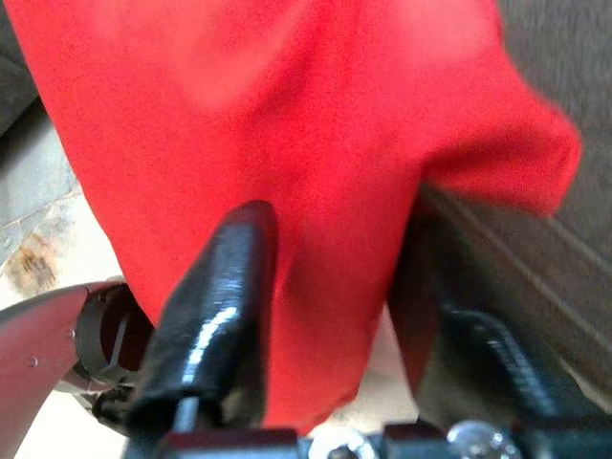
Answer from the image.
Operator: Estimate the camera's range to pixel x=391, y=102. In inches, please. Round it.
Robot: 3 inches
Operator: Can you tell me whether pixel x=395, y=155 or pixel x=8, y=322 is closer to the camera?
Robot: pixel x=395, y=155
Operator: Could you check which is nearer to the camera, pixel x=19, y=348 or pixel x=237, y=16?
Robot: pixel x=237, y=16
Operator: please estimate depth for pixel x=14, y=365
In inches, please. Round it.
Robot: 11 inches
